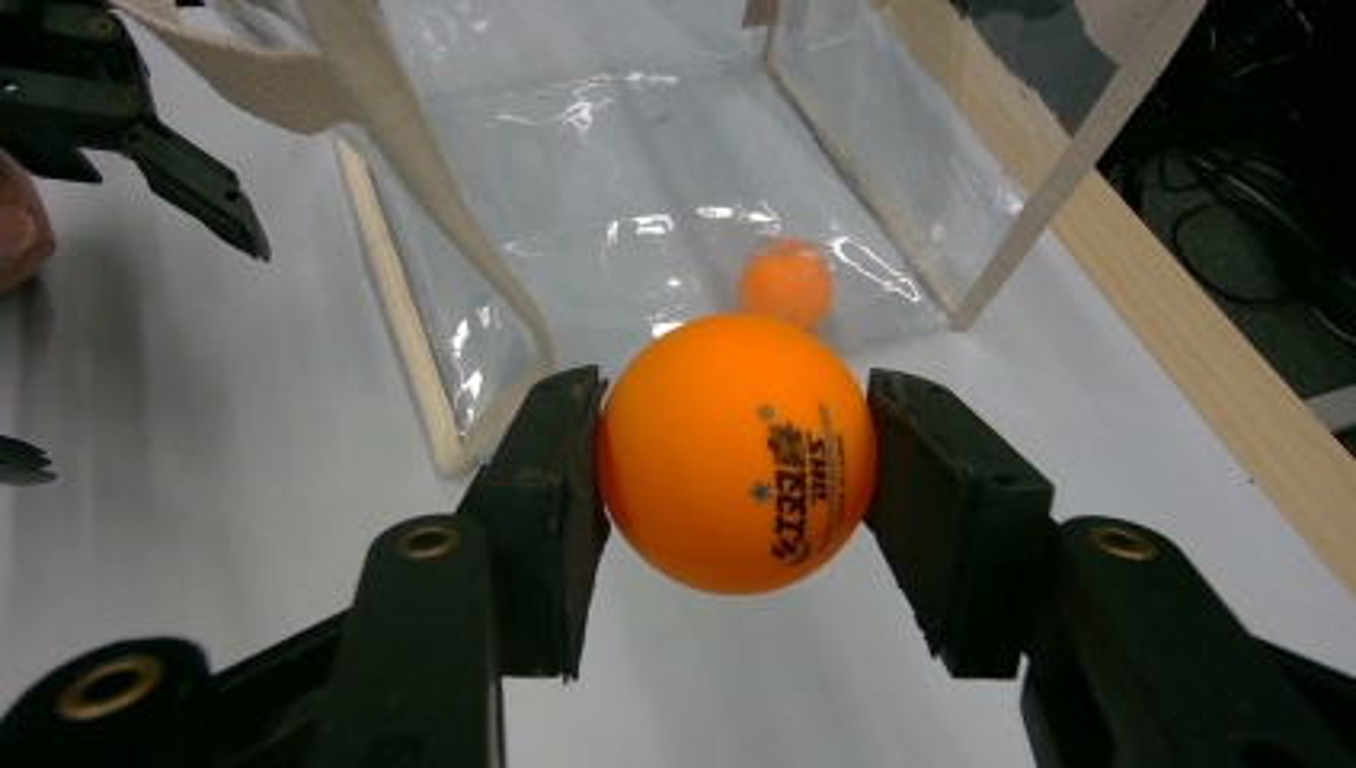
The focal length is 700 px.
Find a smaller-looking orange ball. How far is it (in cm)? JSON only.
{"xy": [785, 280], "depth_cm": 29.0}
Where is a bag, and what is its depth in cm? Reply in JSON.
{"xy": [590, 142], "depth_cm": 35.5}
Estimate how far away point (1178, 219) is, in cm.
142.7
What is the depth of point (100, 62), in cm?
19.2
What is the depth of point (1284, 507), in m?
0.33
